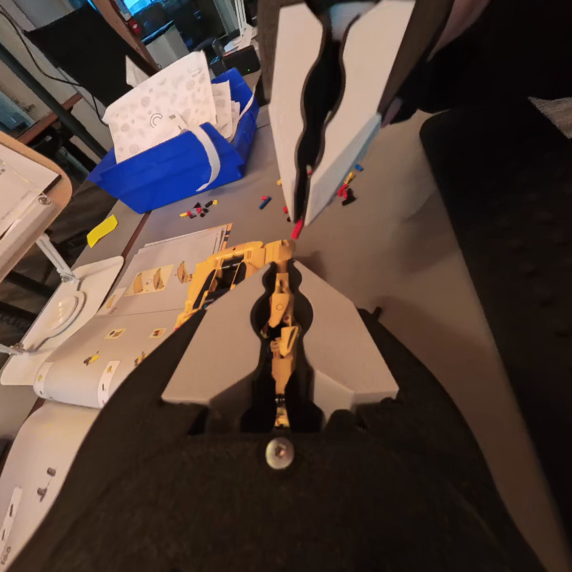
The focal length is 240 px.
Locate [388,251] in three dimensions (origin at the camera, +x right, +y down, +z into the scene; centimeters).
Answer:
(10.2, -3.4, 23.8)

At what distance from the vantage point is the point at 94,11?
1.054 meters

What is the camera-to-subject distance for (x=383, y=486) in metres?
0.045

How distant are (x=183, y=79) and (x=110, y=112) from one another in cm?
16.6

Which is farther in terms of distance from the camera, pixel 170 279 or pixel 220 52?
pixel 220 52

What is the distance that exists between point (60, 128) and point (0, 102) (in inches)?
111.98

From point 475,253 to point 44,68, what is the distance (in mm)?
5538

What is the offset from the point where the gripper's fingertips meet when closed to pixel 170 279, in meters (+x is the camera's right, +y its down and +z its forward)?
(-0.168, 0.005, 0.198)

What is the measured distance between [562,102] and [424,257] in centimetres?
22.3

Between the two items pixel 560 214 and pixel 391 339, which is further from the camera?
pixel 560 214

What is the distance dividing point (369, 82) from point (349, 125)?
18 mm

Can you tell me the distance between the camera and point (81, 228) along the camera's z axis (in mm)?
2430

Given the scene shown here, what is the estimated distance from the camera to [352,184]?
1.020 ft

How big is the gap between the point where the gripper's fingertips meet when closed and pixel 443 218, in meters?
0.182

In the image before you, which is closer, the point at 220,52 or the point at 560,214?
the point at 560,214

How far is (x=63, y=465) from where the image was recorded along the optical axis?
0.227 meters

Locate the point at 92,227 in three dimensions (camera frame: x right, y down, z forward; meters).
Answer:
(-1.899, -0.578, 2.359)

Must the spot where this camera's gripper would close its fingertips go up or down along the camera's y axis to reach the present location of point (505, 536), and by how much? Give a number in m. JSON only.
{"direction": "down", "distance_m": 0.058}

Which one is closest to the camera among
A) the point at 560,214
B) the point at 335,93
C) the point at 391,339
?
the point at 391,339

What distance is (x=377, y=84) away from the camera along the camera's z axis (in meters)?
0.111

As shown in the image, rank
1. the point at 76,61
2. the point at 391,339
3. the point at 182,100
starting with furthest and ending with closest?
the point at 76,61 → the point at 182,100 → the point at 391,339

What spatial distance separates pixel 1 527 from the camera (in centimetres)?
23.0

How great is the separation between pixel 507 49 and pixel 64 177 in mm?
527

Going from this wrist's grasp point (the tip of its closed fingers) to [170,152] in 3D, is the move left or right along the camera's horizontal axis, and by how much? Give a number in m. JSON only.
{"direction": "left", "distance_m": 0.185}

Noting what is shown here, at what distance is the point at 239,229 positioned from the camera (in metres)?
0.352

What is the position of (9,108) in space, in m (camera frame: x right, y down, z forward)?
(-3.479, -2.240, 3.025)

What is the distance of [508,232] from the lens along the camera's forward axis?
184 millimetres
